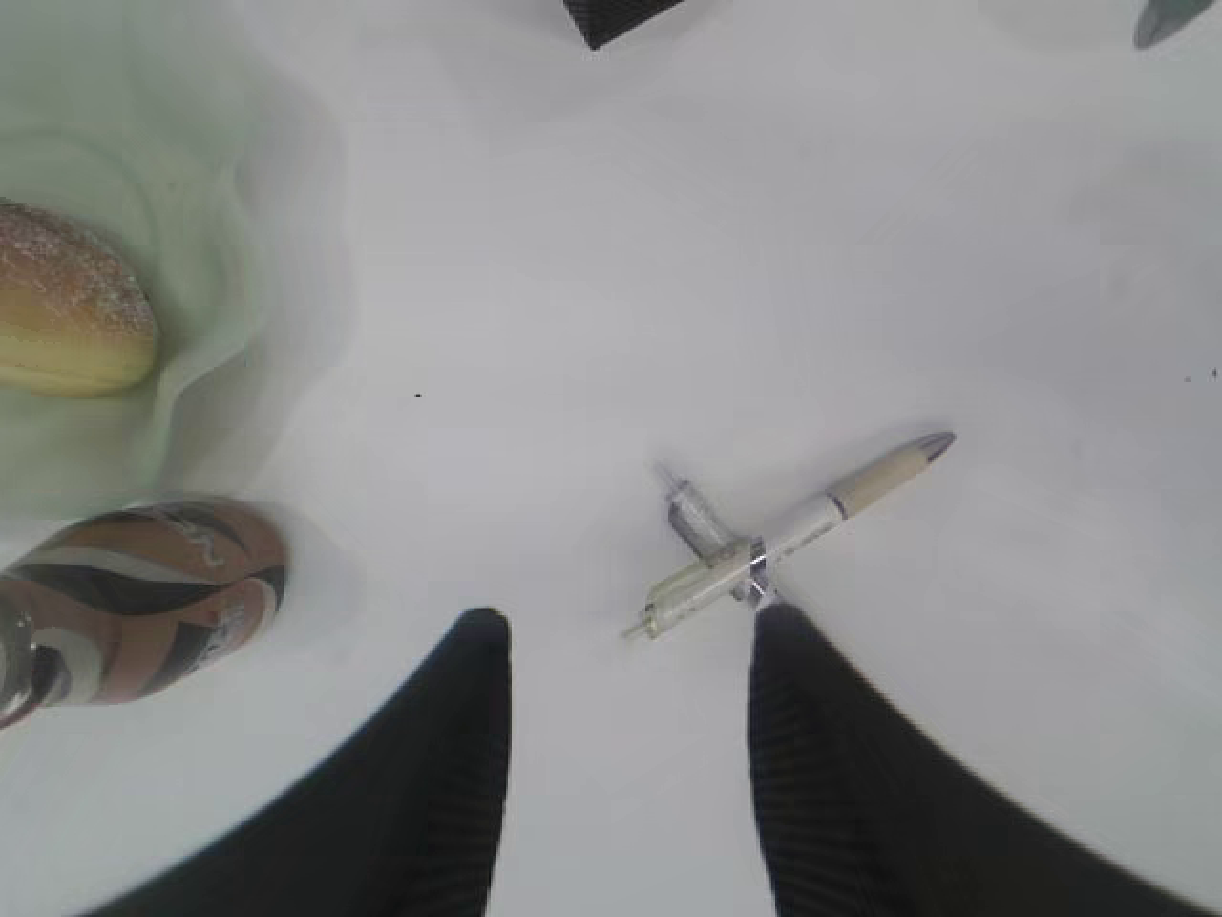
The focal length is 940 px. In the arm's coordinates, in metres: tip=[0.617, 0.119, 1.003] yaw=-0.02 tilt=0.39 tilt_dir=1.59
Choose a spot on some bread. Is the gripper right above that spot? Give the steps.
Bread: pixel (79, 325)
Spot straight below the gripper: (630, 524)
Offset right in the picture ≈ -0.181 m
Offset up in the picture ≈ 0.068 m
Picture right, in the arm's axes = (cos(yaw), sin(yaw)) = (cos(-0.02), sin(-0.02)) = (1.000, -0.020)
Picture up, in the arm's axes = (-sin(yaw), cos(yaw)) = (0.020, 1.000)
Move = offset right * picture right + offset up * picture up = -0.181 * (1.000, -0.020) + 0.068 * (0.020, 1.000) = (-0.180, 0.072) m
Goal = tip + move = (0.617, 0.119) + (-0.180, 0.072) = (0.437, 0.191) m
Length of the move = sqrt((-0.180)^2 + 0.072^2) = 0.194 m
Lined up (within 0.02 m)? 0.194 >= 0.02, so no
